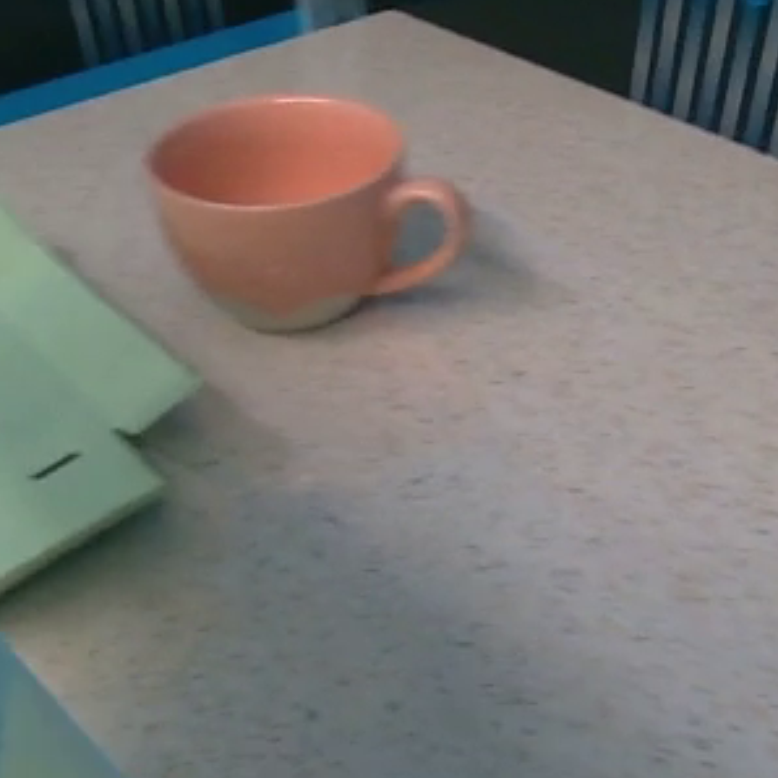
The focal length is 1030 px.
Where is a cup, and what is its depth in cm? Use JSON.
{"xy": [270, 225], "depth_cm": 42.2}
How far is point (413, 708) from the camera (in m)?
0.332
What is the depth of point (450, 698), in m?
0.335
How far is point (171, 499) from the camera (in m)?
0.407
